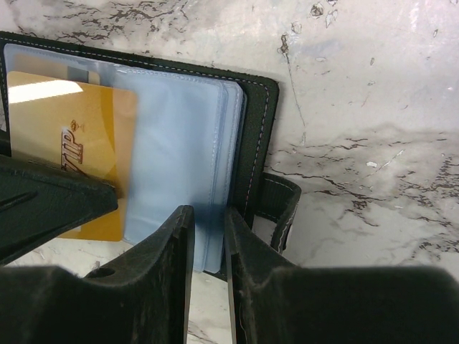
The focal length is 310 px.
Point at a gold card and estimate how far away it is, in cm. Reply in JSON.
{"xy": [70, 116], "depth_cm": 14.5}
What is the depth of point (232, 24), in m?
0.126
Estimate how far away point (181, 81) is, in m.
0.133
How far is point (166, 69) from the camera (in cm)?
13.9
